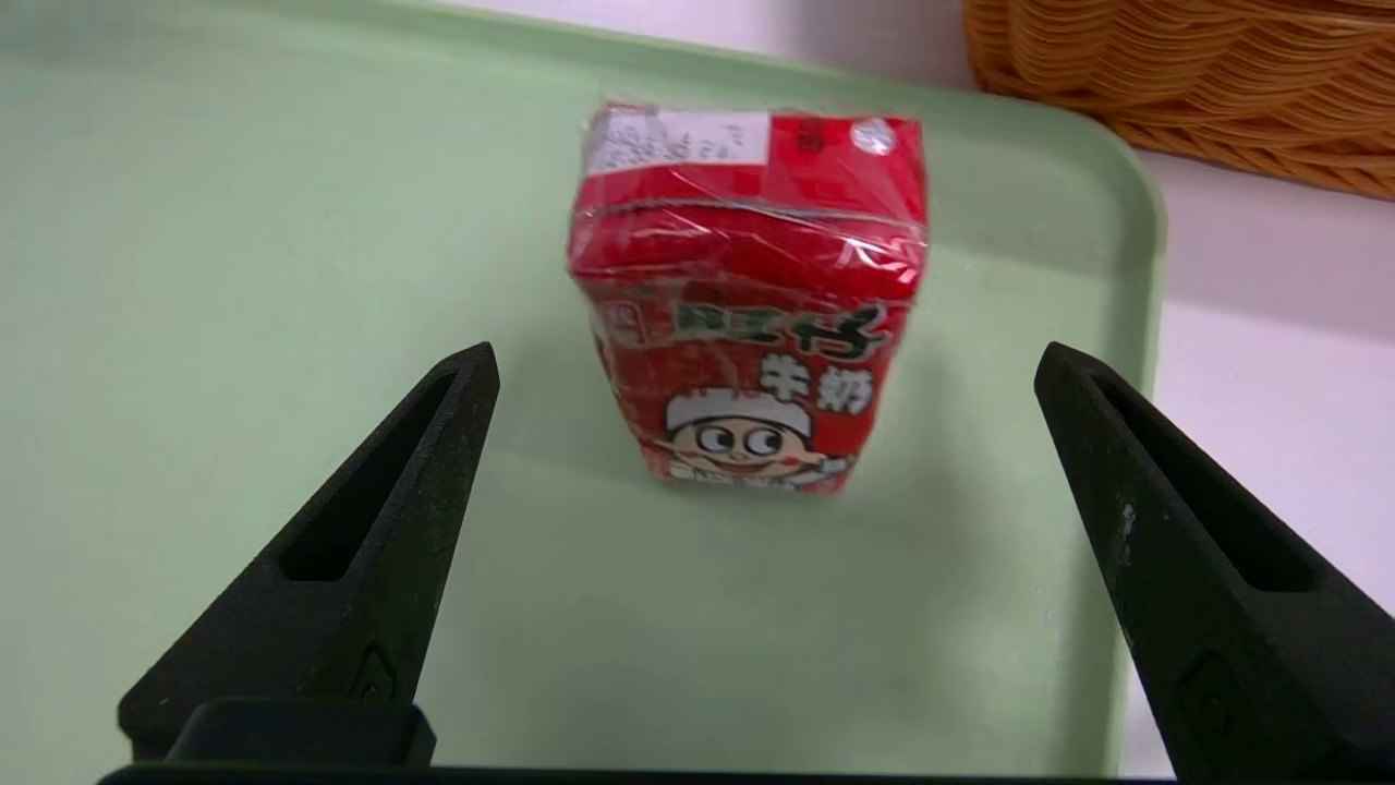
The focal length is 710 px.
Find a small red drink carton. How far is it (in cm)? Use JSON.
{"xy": [752, 296], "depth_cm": 9.4}
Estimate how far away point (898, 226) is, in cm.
9.0
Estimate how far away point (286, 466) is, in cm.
18.3
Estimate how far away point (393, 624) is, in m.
0.08
